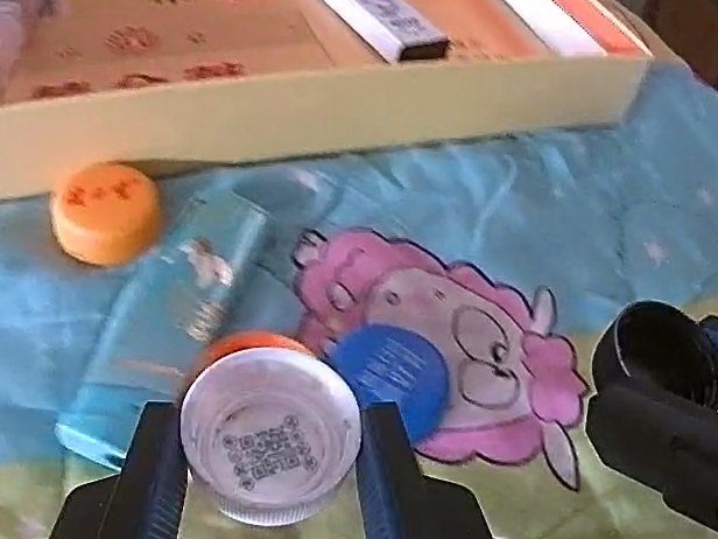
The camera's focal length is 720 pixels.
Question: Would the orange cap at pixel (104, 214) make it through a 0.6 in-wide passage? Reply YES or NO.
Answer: NO

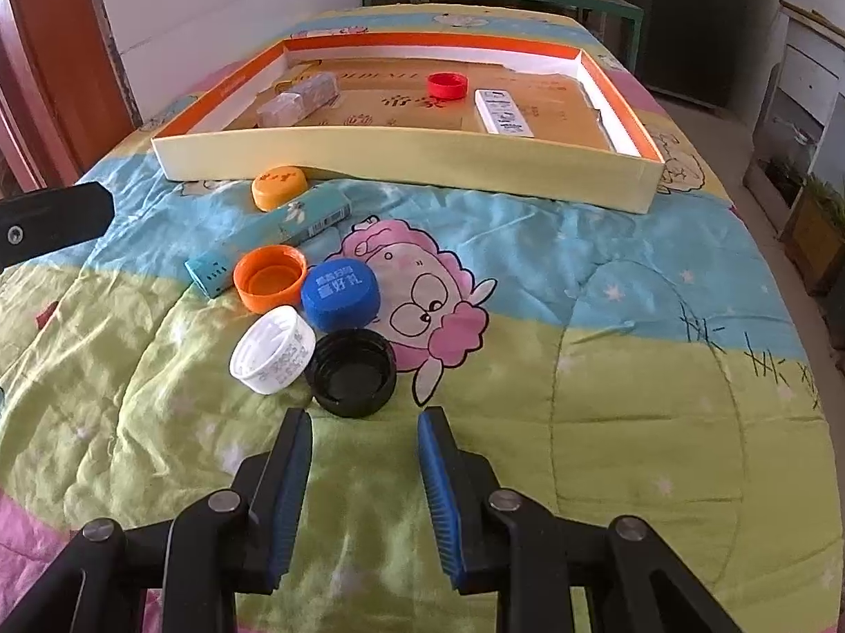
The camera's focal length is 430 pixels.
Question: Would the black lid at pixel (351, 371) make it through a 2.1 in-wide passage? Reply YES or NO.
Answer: YES

